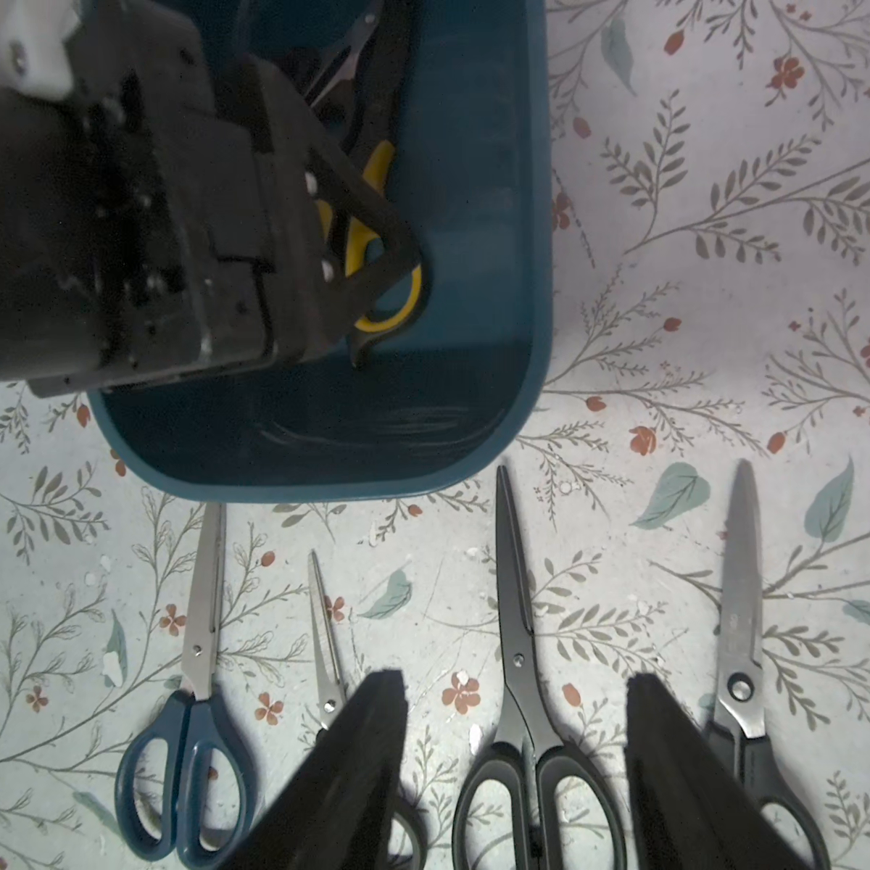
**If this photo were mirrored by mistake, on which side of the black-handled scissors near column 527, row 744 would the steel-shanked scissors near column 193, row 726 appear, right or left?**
Right.

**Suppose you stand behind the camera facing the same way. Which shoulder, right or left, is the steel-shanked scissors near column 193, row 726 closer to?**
Left.

